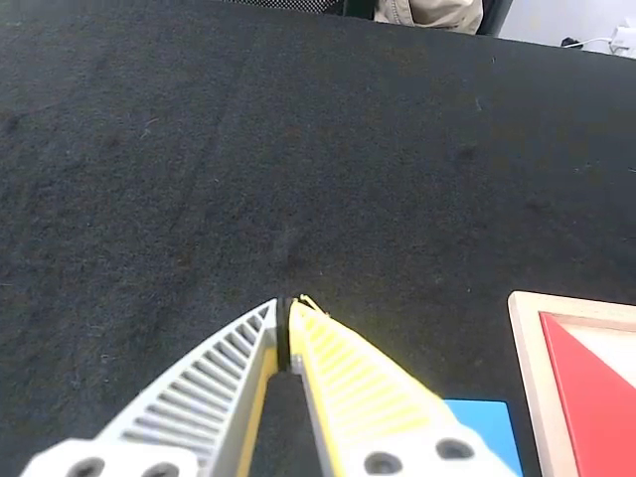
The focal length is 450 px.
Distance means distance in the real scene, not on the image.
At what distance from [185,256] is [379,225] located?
10.2 centimetres

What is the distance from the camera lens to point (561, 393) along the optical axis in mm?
189

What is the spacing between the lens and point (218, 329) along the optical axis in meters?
0.199

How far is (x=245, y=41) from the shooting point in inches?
13.45

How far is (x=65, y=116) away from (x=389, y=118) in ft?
0.662

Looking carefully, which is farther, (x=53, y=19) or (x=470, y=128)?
(x=53, y=19)

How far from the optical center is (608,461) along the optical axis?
0.172 metres

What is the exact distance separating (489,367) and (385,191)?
10.8 centimetres

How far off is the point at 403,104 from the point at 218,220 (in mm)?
158

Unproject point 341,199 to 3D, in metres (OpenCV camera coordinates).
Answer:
(0.019, -0.019, 0.253)

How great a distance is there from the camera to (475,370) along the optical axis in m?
0.197

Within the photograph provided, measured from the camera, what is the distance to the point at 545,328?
0.681ft

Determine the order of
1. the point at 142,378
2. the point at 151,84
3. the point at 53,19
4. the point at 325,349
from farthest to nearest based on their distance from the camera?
the point at 53,19 → the point at 151,84 → the point at 142,378 → the point at 325,349

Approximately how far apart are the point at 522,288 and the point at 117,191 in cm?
21.4

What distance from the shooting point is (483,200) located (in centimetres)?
26.1

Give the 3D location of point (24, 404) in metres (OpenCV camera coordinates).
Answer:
(-0.108, 0.065, 0.172)

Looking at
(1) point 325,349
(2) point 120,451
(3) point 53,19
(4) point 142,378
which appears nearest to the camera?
(2) point 120,451

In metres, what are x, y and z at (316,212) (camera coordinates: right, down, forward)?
(0.005, -0.012, 0.245)

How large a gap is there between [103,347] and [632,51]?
118.4 cm

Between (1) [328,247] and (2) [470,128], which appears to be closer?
(1) [328,247]

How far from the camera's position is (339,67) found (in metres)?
0.332

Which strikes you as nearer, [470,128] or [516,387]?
[516,387]

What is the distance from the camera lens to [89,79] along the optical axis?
29.7 cm
